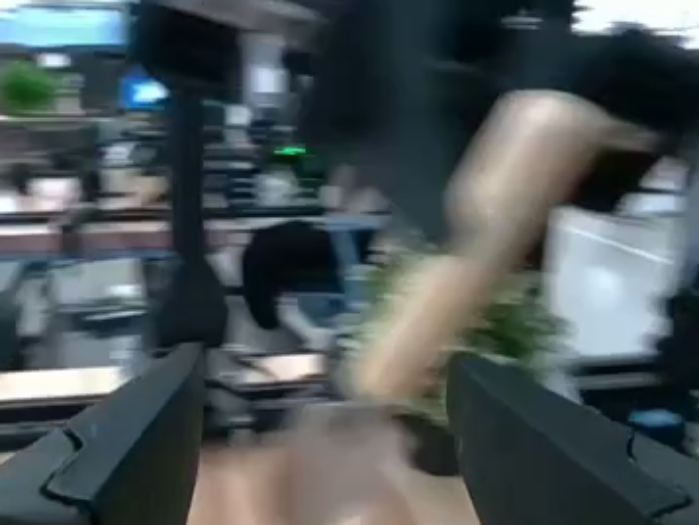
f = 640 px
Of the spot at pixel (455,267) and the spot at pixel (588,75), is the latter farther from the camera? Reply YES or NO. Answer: YES
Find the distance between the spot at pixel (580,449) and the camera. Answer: about 7.4 cm
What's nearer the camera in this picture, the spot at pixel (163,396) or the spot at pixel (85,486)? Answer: the spot at pixel (85,486)
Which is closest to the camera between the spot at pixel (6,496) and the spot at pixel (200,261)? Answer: the spot at pixel (6,496)
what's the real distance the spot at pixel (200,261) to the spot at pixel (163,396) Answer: about 50.9 cm
